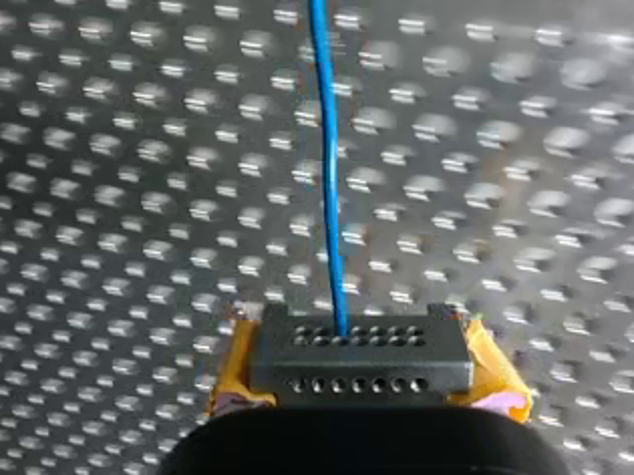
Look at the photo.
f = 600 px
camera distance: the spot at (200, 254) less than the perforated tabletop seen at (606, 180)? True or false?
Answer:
false
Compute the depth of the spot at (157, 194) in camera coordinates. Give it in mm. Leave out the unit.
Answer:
232
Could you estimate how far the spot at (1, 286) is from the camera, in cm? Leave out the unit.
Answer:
27.4
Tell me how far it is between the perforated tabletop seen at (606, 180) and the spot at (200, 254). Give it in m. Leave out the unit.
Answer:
0.146
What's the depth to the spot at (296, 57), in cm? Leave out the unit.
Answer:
19.6
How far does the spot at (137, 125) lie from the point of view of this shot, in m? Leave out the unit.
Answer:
0.224
